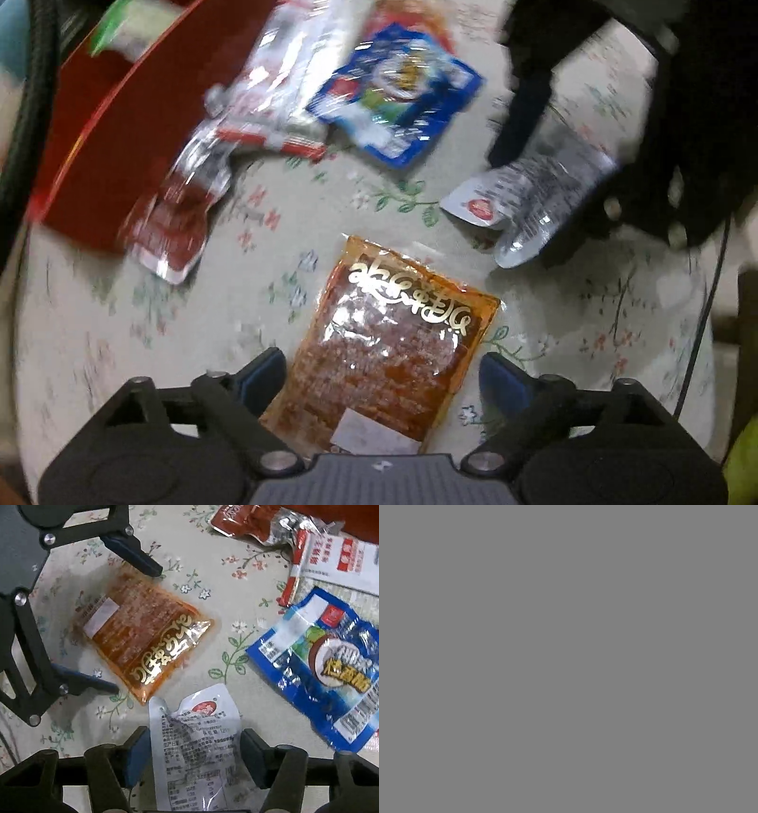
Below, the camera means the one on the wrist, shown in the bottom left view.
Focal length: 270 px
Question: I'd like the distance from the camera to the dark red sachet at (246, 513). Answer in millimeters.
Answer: 210 mm

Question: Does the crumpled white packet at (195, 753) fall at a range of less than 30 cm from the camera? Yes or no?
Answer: Yes

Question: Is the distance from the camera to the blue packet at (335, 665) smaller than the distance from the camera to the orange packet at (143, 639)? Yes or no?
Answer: Yes

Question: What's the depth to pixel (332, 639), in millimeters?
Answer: 145 mm

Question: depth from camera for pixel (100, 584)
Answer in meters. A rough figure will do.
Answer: 0.25 m

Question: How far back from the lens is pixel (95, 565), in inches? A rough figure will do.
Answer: 10 in

